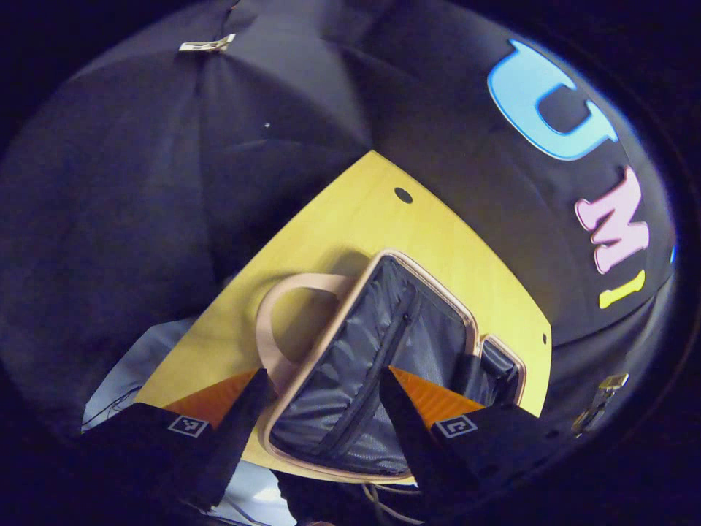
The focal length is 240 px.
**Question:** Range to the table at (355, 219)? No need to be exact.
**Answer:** About 43 centimetres

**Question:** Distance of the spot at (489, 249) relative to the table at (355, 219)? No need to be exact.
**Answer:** About 48 centimetres

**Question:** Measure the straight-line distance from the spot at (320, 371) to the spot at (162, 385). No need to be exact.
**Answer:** About 18 centimetres

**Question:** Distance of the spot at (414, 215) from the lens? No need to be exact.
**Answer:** About 52 centimetres

